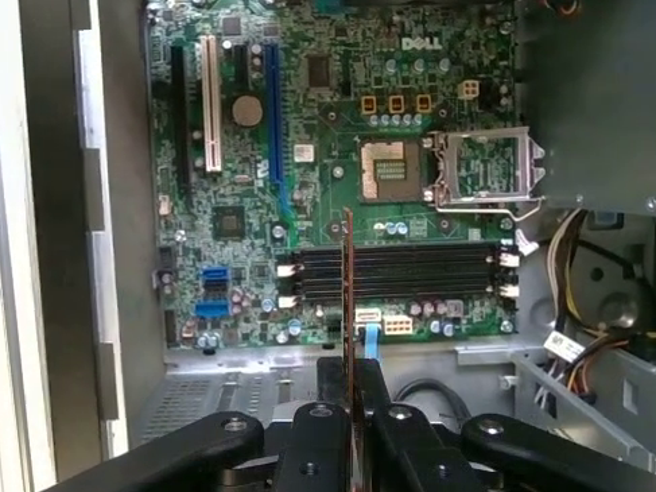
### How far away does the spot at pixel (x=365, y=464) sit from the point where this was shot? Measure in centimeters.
About 12.6 cm.

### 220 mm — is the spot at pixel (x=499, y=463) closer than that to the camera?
Yes.

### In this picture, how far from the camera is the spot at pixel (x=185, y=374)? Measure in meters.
The spot at pixel (x=185, y=374) sits about 0.377 m away.

